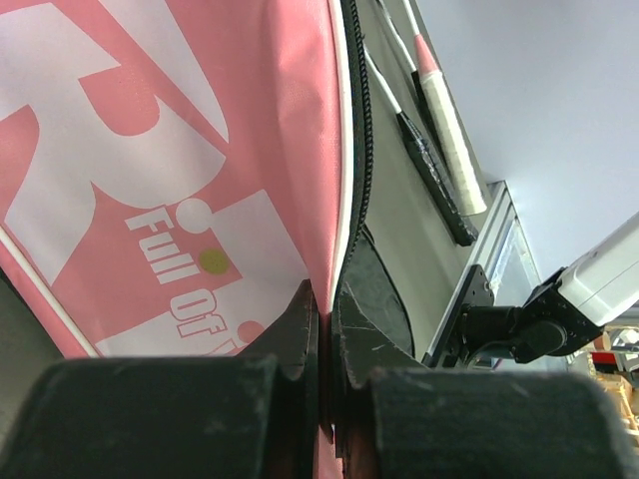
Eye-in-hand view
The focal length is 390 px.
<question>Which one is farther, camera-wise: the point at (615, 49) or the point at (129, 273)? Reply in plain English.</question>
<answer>the point at (615, 49)</answer>
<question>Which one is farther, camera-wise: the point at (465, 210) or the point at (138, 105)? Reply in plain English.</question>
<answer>the point at (465, 210)</answer>
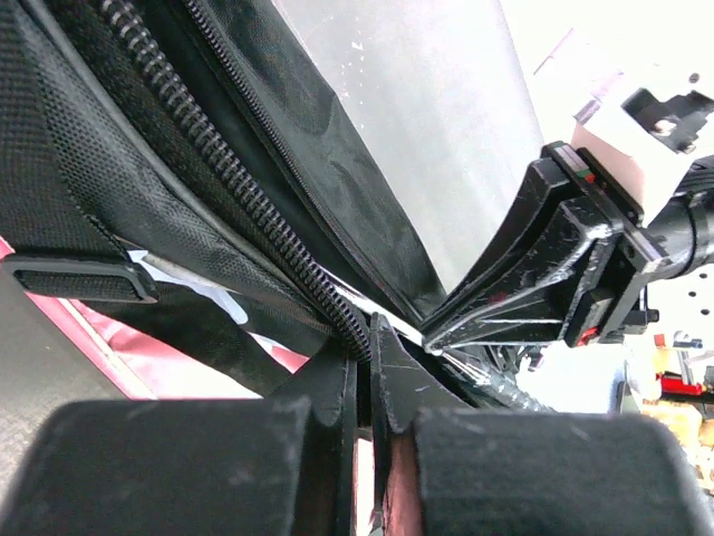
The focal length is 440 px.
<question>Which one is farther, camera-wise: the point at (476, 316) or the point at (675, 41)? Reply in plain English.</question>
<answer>the point at (675, 41)</answer>
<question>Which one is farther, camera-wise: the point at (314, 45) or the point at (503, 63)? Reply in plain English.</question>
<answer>the point at (503, 63)</answer>
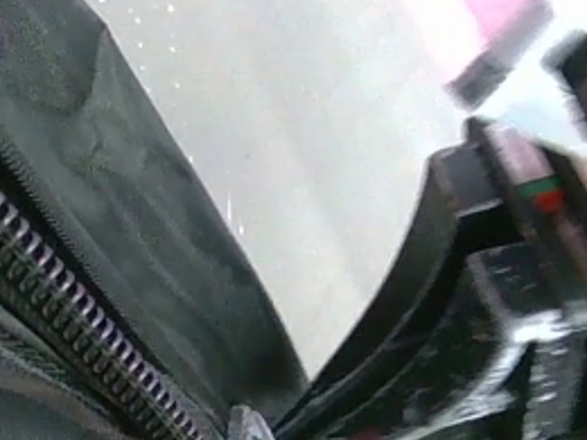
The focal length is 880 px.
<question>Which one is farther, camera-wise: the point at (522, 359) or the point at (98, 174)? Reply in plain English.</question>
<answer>the point at (98, 174)</answer>
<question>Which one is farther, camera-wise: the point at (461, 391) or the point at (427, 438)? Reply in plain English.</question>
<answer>the point at (427, 438)</answer>
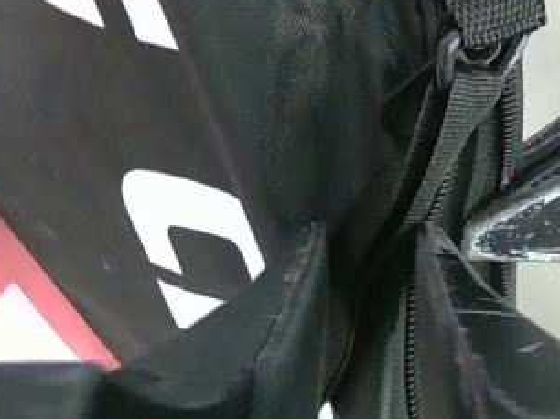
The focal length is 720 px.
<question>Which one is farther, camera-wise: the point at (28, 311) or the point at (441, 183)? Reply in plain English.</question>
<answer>the point at (28, 311)</answer>
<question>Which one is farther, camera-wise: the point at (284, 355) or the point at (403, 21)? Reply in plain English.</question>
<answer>the point at (403, 21)</answer>
